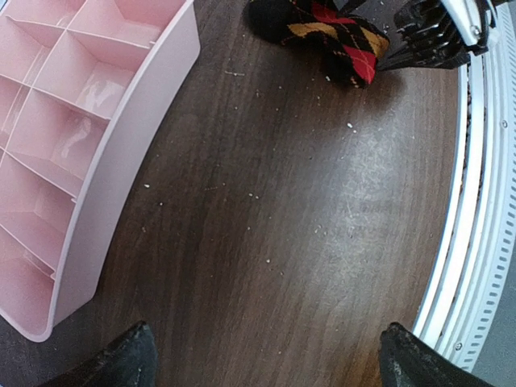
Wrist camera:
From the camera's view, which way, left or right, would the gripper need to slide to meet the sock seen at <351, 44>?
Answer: Right.
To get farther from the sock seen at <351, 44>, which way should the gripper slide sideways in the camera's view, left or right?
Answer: Left.
